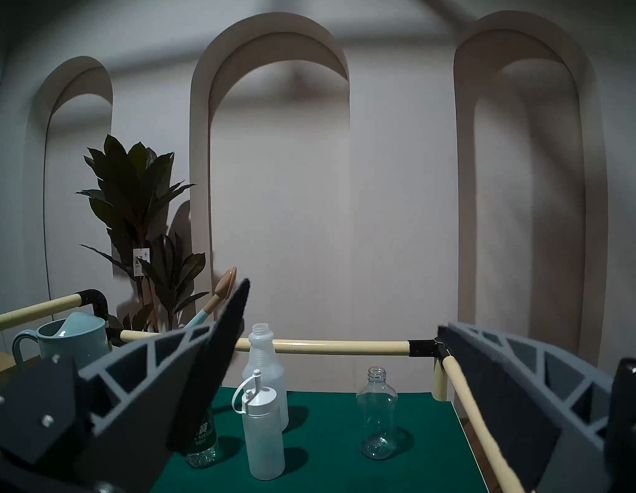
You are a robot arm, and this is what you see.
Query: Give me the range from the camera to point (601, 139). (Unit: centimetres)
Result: 120.9
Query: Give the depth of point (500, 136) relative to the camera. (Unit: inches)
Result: 57.2
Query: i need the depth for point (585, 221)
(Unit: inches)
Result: 55.3
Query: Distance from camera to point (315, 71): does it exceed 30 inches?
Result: Yes
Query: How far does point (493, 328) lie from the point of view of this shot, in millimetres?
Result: 1524
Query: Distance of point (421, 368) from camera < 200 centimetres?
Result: Yes
